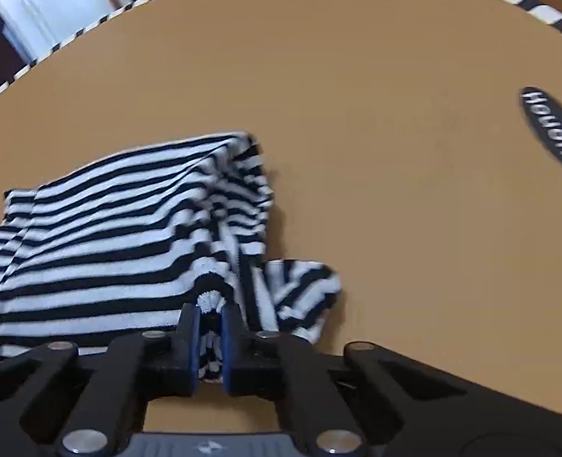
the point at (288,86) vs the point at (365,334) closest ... point at (365,334)
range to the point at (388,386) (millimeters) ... 74
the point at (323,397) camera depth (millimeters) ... 71
